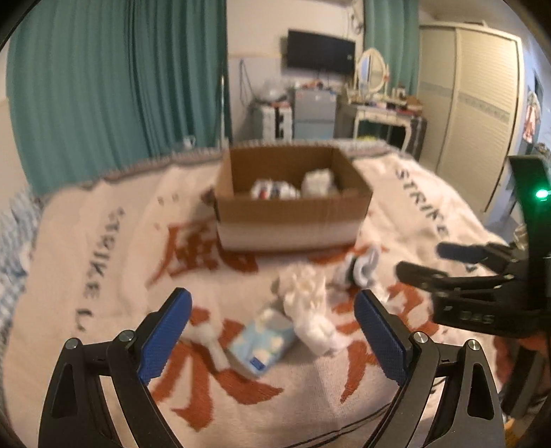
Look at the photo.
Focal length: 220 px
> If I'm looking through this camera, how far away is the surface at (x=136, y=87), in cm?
144
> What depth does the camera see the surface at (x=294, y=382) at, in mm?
183
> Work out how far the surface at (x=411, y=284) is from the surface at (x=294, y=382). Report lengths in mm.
152
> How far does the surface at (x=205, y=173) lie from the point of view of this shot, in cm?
52
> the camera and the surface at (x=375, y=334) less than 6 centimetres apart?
no
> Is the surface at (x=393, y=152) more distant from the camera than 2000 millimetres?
no
